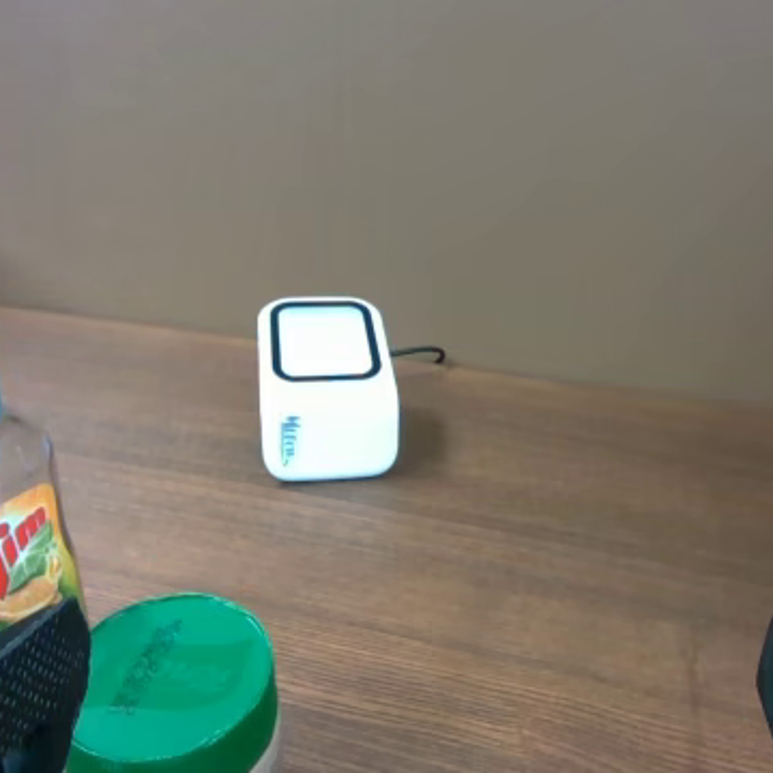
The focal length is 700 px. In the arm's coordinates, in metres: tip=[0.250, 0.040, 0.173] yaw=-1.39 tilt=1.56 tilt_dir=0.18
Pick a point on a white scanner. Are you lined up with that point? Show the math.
White scanner: at (329, 389)
Where the gripper would land if lowered straight down: below the image
Offset right in the image ~ -0.056 m
Offset up in the image ~ 0.332 m
Image right, in the arm's axes = (cos(yaw), sin(yaw)) = (cos(-1.39), sin(-1.39)) = (0.180, -0.984)
Image up, in the arm's axes = (-sin(yaw), cos(yaw)) = (0.984, 0.180)
Move = offset right * image right + offset up * image up = -0.056 * (0.180, -0.984) + 0.332 * (0.984, 0.180) = (0.317, 0.115) m
New position = tip + move = (0.250, 0.040) + (0.317, 0.115) = (0.567, 0.155) m
Length of the move = sqrt(0.317**2 + 0.115**2) = 0.337 m
Lined up (within 0.02 m)? 0.337 >= 0.02, so no
